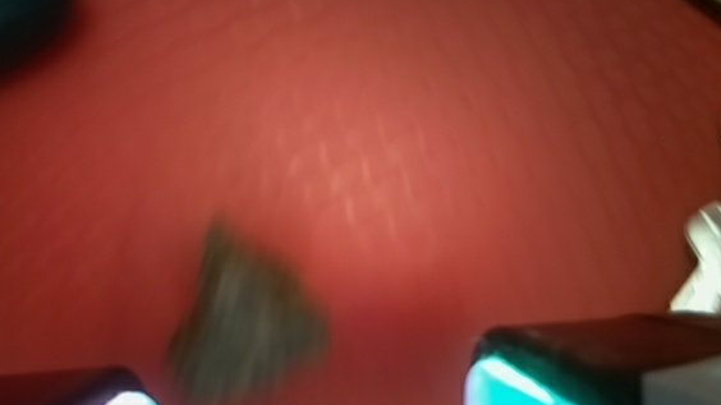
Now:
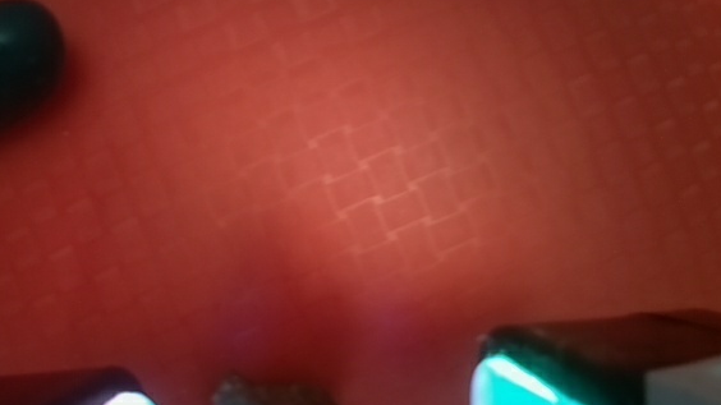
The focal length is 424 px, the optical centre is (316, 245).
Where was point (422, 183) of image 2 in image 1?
[372, 101]
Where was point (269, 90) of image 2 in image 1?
[239, 28]
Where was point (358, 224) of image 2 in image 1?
[320, 137]
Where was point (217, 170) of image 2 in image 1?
[199, 97]
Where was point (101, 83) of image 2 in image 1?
[97, 29]
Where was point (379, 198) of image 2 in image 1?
[336, 115]
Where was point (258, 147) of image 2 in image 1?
[233, 76]
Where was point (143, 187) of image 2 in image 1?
[136, 114]
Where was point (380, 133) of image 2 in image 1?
[335, 61]
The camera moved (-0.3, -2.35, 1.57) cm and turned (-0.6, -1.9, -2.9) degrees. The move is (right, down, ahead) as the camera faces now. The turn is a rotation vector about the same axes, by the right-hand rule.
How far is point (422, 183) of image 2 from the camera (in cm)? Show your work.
Same point in image 1: (372, 101)
Lens distortion: small
With the camera's turn undone = (372, 101) rotated by (0.6, 1.9, 2.9) degrees = (394, 99)
Shift in y = 99 - 183 = -84 px
Pixels from centre = 99 - 245 = -146 px
Depth = (focal length × move down - pixels from centre × move ahead) / shift = (424 × (-2.35) - (-146) × 1.57) / (-84) = (-996.4 - (-229.22)) / (-84) = -767.18 / (-84) = 9.1 cm
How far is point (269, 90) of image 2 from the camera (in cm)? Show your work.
Same point in image 1: (239, 28)
Lens distortion: small
With the camera's turn undone = (239, 28) rotated by (0.6, 1.9, 2.9) degrees = (264, 20)
Shift in y = 20 - 90 = -70 px
Pixels from centre = 20 - 245 = -225 px
Depth = (focal length × move down - pixels from centre × move ahead) / shift = (424 × (-2.35) - (-225) × 1.57) / (-70) = (-996.4 - (-353.25)) / (-70) = -643.15 / (-70) = 9.2 cm
